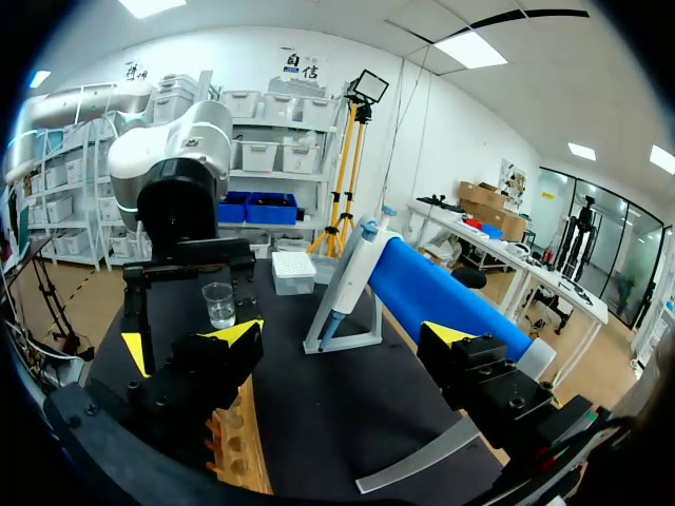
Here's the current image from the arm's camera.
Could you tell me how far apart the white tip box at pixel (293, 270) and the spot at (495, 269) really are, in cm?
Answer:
355.5
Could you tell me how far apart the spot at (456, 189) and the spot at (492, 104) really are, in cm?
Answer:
162.4
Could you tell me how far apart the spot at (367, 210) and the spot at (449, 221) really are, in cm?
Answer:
103.2
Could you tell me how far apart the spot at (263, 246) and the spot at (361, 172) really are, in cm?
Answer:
136.1
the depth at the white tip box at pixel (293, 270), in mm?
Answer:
564
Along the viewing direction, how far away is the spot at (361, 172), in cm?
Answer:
241.0
